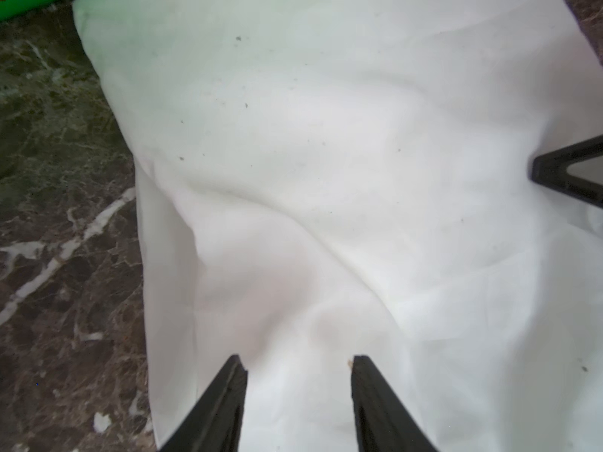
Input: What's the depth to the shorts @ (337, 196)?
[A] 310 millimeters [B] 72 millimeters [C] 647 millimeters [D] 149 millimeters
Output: D
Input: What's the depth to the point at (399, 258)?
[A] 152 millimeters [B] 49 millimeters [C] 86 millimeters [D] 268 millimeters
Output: A
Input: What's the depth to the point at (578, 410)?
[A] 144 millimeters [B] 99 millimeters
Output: A
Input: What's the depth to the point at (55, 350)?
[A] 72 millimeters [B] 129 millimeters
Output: B
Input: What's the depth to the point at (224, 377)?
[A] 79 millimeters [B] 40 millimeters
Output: A
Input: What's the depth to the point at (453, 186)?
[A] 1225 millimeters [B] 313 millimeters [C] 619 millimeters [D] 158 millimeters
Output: D
